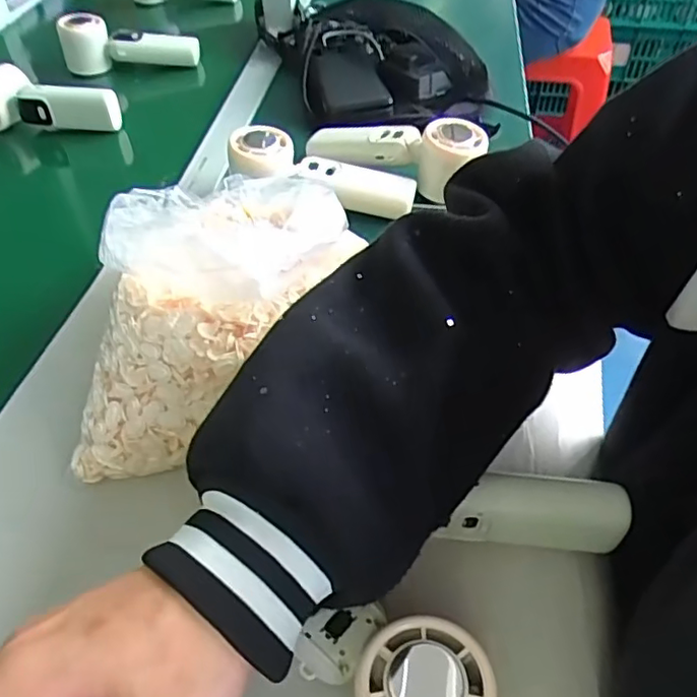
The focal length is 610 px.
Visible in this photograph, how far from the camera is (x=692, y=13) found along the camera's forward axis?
1.673 metres

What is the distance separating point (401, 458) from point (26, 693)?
0.144 m

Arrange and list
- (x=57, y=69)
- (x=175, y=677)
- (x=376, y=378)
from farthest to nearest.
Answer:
1. (x=57, y=69)
2. (x=376, y=378)
3. (x=175, y=677)

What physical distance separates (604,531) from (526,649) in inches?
2.73

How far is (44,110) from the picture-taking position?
65.5 centimetres

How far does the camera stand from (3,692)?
0.180 meters

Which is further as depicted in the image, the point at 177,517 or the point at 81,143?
the point at 81,143

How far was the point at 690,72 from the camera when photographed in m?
0.255

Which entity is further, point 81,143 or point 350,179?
point 81,143

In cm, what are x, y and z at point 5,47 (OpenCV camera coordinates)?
(-53.3, -46.7, 94.4)

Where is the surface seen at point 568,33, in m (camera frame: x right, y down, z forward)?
(0.481, -0.690, 1.368)

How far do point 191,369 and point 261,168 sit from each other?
0.842ft

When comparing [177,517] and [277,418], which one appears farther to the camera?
[177,517]

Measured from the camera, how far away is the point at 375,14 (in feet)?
2.474

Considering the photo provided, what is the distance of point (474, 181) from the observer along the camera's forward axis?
0.324 metres

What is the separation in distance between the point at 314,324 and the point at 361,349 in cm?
2.5

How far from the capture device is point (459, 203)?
31.5 centimetres

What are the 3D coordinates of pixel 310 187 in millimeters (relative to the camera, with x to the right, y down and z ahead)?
(-27, -112, 429)

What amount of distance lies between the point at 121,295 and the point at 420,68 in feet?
1.457

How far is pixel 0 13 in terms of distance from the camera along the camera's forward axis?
90.7 cm

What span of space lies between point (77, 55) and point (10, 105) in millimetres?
160

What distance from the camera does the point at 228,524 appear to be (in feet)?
0.732

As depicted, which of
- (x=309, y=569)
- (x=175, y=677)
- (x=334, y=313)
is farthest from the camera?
(x=334, y=313)
